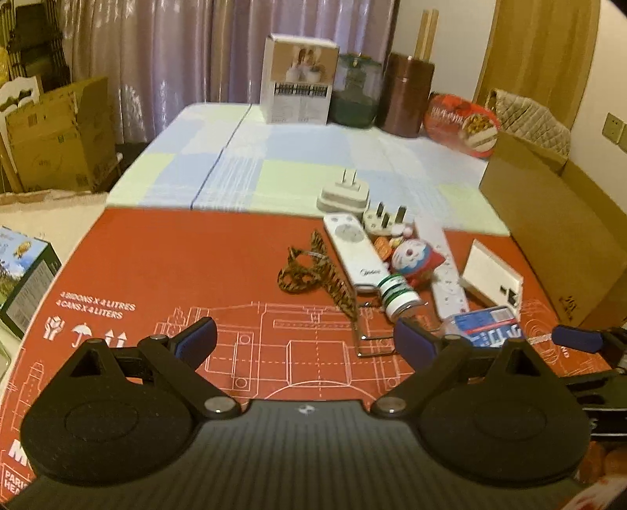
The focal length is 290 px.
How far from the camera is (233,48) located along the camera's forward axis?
114.6 centimetres

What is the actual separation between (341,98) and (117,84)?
138.5 cm

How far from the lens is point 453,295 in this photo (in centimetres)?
26.5

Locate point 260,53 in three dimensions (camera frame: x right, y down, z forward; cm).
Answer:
(-22.2, -95.5, 118.4)

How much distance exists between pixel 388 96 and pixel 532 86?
0.532 m

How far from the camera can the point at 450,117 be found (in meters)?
0.594

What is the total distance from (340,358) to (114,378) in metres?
0.182

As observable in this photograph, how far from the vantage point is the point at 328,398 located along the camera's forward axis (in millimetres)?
191

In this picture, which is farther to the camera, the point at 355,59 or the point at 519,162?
the point at 355,59

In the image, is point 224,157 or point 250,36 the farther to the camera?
point 250,36

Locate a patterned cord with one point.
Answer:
(305, 270)

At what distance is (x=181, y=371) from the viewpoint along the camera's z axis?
0.073 meters

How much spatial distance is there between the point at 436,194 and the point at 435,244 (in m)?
0.162

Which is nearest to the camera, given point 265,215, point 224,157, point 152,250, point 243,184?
point 152,250

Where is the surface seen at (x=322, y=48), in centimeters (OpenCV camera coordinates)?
(3.1, -39.1, 47.1)

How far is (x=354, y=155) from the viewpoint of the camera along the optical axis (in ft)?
1.631

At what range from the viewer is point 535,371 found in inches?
2.48

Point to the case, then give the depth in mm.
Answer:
[483,325], 213 mm

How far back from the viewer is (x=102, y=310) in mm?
213
